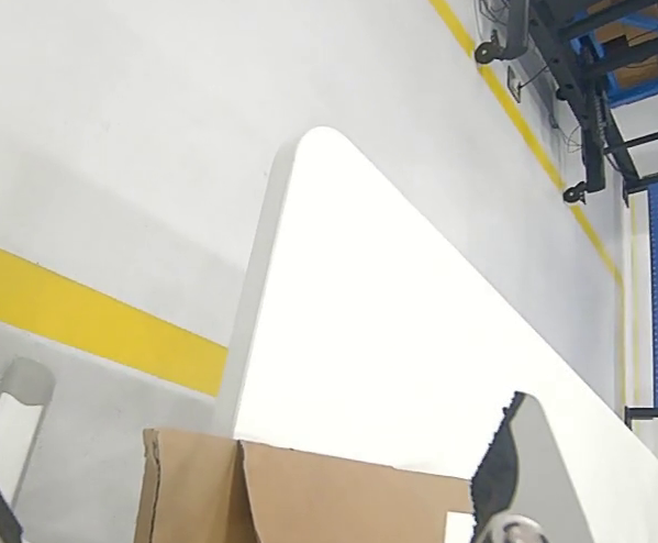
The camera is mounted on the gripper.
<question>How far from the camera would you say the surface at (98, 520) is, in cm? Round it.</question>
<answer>Depth: 71cm.</answer>
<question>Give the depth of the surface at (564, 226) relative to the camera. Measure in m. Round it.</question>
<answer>Around 2.77m.</answer>
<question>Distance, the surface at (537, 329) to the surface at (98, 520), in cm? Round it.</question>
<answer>Roughly 200cm.</answer>
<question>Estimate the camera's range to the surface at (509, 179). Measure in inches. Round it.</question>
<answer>That's 89in.</answer>
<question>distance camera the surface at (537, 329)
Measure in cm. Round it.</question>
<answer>231cm, roughly.</answer>
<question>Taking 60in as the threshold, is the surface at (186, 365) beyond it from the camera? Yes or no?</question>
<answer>no</answer>
